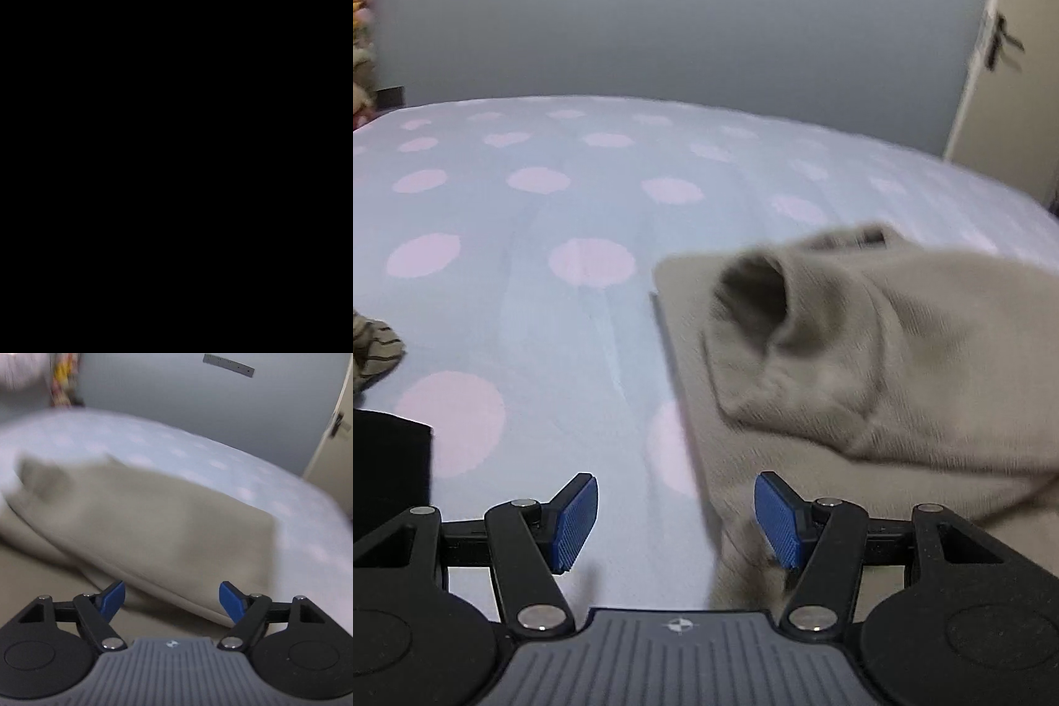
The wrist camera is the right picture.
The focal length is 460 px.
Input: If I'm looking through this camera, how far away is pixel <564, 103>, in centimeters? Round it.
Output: The camera sees pixel <564, 103> at a depth of 78 cm.
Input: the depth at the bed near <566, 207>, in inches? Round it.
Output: Along the camera's viewing axis, the bed near <566, 207> is 17 in out.
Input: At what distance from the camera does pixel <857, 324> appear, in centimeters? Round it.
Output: Measured from the camera, pixel <857, 324> is 26 cm away.
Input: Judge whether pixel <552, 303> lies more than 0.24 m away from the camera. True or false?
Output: True.
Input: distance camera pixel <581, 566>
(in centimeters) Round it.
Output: The camera is separated from pixel <581, 566> by 19 cm.
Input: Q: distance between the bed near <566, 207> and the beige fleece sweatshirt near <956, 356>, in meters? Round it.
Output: The direct distance between the bed near <566, 207> and the beige fleece sweatshirt near <956, 356> works out to 0.37 m.
